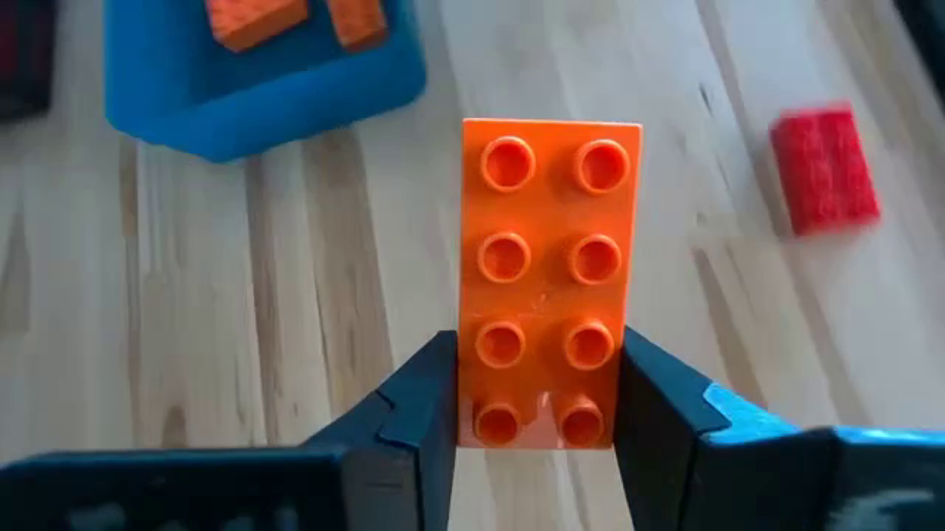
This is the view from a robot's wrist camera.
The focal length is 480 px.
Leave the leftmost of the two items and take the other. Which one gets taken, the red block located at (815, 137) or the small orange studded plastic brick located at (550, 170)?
The red block.
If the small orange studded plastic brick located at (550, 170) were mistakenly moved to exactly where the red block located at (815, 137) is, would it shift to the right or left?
Right.
